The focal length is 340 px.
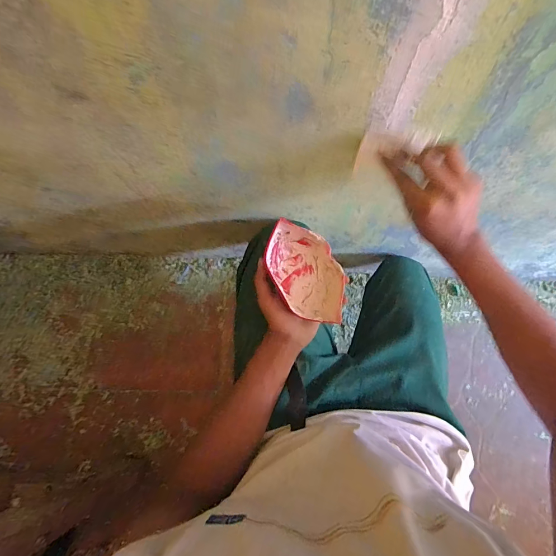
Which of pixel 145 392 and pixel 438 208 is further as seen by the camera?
pixel 145 392

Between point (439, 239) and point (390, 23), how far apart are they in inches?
8.79

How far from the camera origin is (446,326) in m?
0.857

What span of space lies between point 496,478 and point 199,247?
853 millimetres

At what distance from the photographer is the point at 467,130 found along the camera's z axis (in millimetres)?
356

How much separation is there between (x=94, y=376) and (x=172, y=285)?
249mm

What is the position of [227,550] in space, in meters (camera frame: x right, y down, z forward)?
(-0.036, 0.205, 0.265)

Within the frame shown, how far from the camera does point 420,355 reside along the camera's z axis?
53.3 centimetres

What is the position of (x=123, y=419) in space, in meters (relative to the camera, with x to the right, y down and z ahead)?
(-0.317, 0.294, 0.749)

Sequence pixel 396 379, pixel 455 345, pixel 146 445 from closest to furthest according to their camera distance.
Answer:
pixel 396 379 → pixel 146 445 → pixel 455 345

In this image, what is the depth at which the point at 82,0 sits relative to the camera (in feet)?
0.846

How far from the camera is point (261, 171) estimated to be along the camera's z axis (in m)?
0.455

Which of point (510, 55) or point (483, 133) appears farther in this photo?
point (483, 133)

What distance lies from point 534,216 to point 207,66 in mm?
543

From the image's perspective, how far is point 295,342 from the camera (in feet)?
1.558

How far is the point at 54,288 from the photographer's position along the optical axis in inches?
32.42

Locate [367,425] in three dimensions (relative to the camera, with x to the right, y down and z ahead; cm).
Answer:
(12.5, 20.1, 46.1)

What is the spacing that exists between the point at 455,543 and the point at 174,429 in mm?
626

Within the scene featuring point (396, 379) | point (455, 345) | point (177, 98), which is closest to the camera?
point (177, 98)

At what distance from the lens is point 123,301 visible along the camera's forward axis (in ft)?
2.650

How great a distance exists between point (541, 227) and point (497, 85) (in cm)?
38.9

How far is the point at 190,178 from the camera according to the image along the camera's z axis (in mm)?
481
